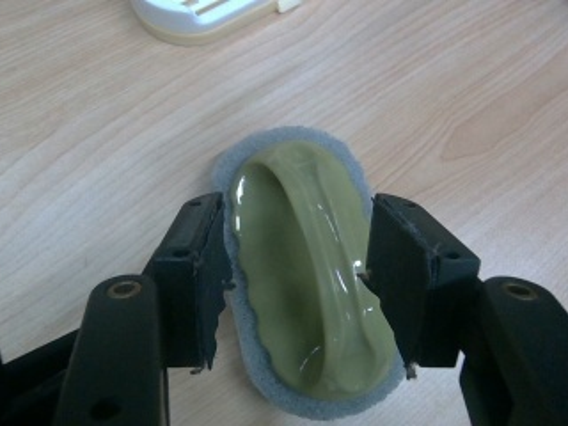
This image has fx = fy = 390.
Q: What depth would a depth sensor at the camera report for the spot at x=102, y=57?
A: 21.7 cm.
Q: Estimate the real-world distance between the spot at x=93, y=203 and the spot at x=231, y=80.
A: 10.4 cm.
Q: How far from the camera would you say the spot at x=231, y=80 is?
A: 22.4 cm.
